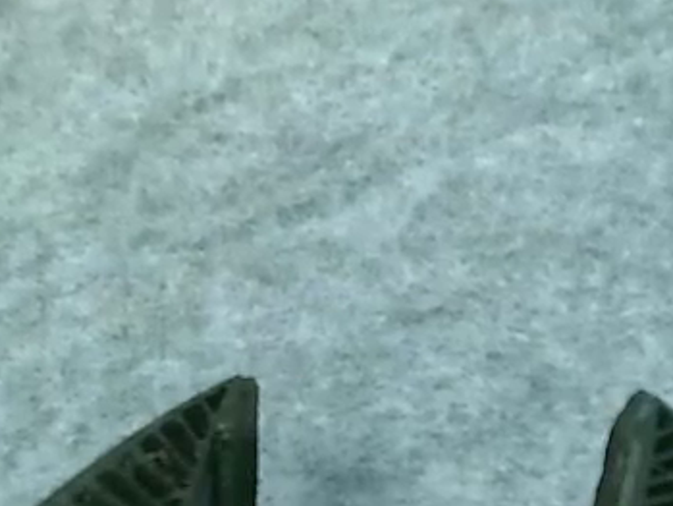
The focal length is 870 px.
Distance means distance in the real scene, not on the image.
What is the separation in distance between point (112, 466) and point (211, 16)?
2.77 inches

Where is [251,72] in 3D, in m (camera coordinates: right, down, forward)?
(-0.013, -0.028, 0.134)

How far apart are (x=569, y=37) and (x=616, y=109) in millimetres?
13

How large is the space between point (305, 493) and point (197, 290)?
0.04 meters

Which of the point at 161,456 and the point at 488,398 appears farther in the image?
the point at 488,398

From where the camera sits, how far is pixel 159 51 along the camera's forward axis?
0.443ft

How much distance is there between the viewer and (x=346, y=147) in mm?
133

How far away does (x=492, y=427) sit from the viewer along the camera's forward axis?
13.1cm

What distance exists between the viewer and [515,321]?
131 millimetres

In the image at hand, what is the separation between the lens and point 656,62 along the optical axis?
13.0 cm

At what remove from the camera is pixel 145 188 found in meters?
0.14

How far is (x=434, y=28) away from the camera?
0.435ft

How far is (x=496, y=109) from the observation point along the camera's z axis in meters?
0.13

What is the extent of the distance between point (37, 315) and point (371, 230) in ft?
0.18

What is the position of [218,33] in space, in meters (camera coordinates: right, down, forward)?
(-0.018, -0.034, 0.135)

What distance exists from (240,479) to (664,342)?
0.214ft

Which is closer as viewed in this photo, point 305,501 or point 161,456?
point 161,456

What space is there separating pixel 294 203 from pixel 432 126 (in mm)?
24

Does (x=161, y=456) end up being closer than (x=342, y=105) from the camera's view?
Yes

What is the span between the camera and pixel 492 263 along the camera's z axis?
0.13 metres

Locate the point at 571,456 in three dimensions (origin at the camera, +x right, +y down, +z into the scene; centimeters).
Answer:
(3.5, 3.0, 13.0)
